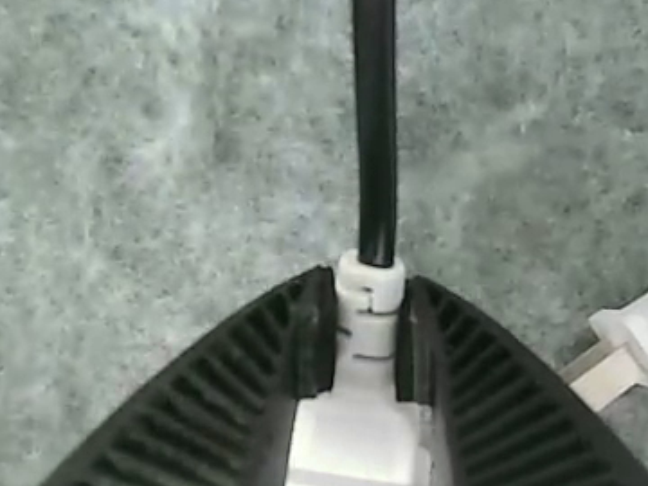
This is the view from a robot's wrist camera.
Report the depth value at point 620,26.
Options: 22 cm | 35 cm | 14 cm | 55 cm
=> 14 cm
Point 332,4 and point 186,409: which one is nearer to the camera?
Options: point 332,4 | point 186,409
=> point 186,409
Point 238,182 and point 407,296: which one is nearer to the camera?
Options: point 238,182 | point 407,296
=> point 407,296
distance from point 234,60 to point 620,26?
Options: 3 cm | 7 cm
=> 7 cm
